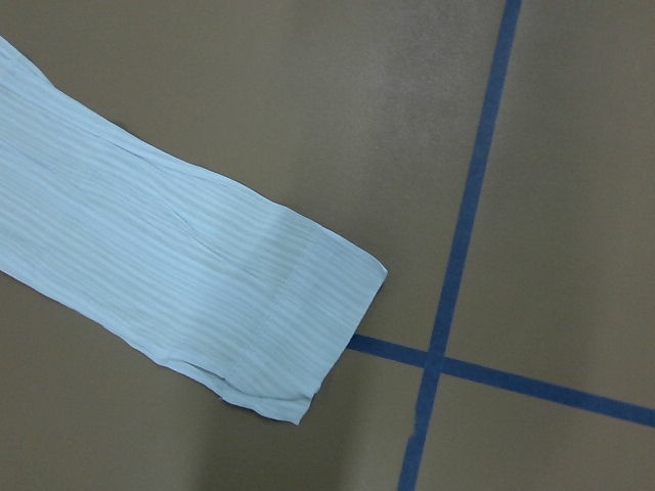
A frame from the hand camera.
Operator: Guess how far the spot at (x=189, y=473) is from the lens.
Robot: 28.7 cm
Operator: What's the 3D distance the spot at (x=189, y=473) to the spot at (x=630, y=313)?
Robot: 28.1 cm
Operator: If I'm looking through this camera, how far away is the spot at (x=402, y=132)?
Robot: 30.0 cm
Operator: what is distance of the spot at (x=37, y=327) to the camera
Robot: 30.3 cm
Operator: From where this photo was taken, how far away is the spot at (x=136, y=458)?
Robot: 29.0 cm
